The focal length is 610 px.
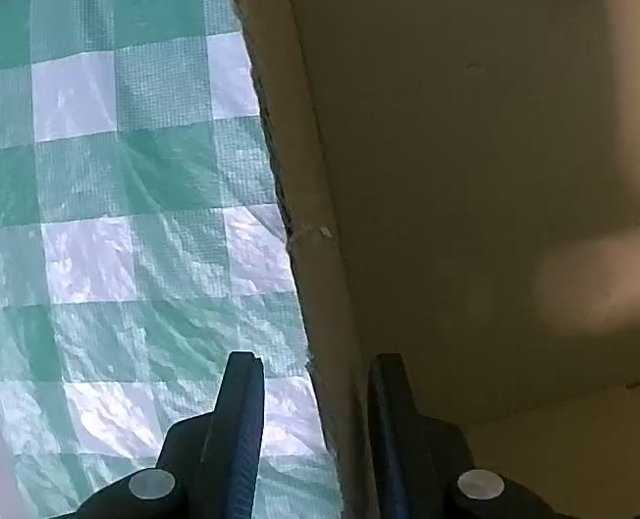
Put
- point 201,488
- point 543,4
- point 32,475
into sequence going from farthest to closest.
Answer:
point 32,475 → point 543,4 → point 201,488

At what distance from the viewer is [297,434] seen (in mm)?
203

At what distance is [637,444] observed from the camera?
0.495 feet

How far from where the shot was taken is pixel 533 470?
15.7 cm

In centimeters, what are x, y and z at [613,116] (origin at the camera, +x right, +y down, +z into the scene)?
(10.2, -4.8, 18.5)

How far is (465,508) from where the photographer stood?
0.076 meters

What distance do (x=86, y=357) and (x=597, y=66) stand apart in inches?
8.15

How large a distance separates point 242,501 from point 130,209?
131mm

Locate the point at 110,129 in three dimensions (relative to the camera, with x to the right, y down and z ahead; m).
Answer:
(-0.072, -0.044, 0.194)

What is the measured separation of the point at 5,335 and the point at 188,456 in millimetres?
150

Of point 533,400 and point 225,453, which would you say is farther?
point 533,400

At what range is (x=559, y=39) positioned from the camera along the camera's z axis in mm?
183

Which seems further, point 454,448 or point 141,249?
point 141,249

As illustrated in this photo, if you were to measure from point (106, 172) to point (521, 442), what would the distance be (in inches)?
6.42

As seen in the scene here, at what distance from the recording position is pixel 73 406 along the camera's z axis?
20.6cm

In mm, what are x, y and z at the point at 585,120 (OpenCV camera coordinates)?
(90, -46, 186)

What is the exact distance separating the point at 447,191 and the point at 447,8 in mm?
61

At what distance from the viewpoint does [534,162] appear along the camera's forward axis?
0.619 ft

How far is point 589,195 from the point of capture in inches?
7.43

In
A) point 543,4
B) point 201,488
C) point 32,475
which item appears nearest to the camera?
point 201,488

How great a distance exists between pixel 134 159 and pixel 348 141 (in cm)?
7.2

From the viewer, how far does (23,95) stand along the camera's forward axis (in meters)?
0.195
